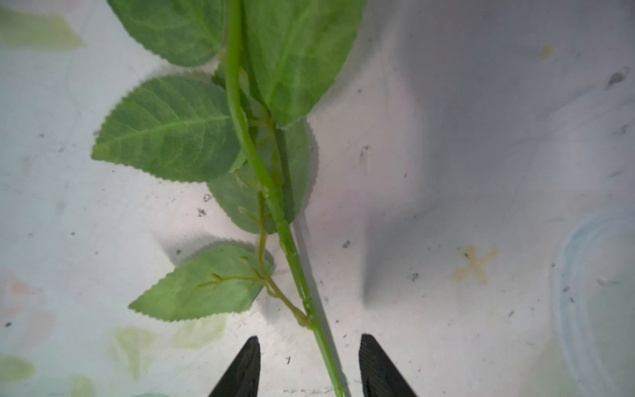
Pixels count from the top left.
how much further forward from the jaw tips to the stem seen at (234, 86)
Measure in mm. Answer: ~20 mm
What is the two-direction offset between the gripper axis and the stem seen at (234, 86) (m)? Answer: 0.025 m left, 0.090 m up
